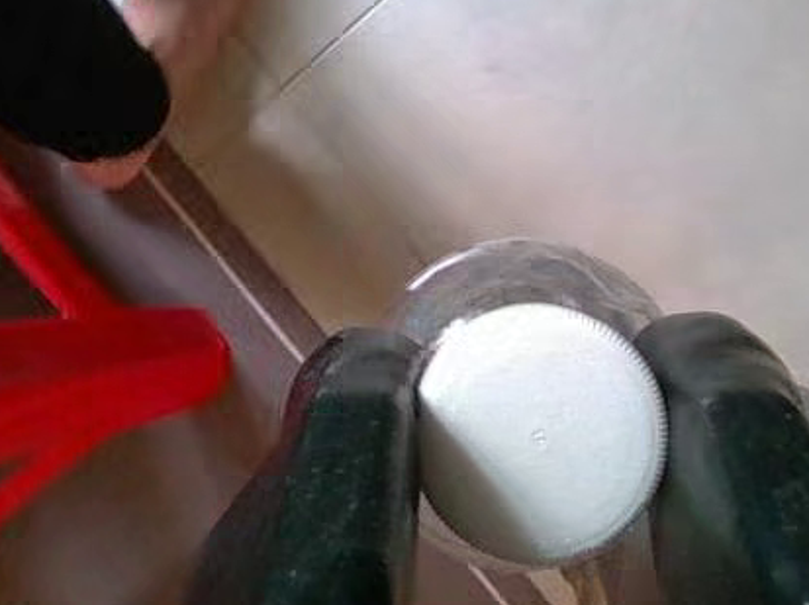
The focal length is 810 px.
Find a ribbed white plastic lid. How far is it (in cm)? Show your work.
Location: (543, 425)
Opposite edges: (542, 304), (542, 564)
Apparent size = 564 - 304 = 260 px
True size: about 2.7 cm
Distance from the camera = focal length * true size / apparent size = 810 * 2.7 / 260 = 8.4 cm
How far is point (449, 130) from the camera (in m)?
0.623
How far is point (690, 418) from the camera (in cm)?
7.7
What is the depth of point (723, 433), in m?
0.071
